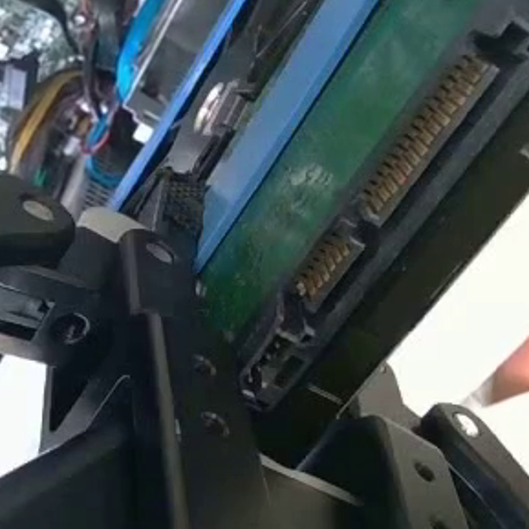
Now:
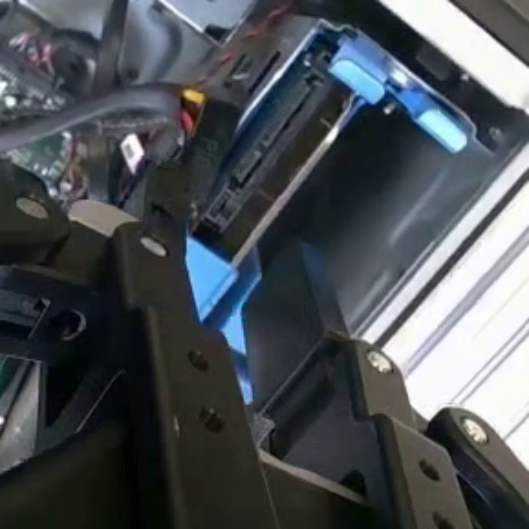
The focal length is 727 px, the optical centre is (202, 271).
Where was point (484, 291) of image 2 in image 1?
hidden
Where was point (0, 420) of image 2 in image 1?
hidden
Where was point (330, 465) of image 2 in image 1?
on the gripper
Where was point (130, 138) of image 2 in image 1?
out of view
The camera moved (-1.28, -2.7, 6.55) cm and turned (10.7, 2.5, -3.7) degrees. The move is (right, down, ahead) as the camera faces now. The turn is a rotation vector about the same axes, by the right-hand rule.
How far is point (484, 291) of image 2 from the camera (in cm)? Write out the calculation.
In image 1: hidden, so can't triangulate
Depth by eye ≈ 40.7 cm
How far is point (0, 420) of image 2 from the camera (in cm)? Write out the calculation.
In image 1: hidden, so can't triangulate
Depth by eye ≈ 32.1 cm
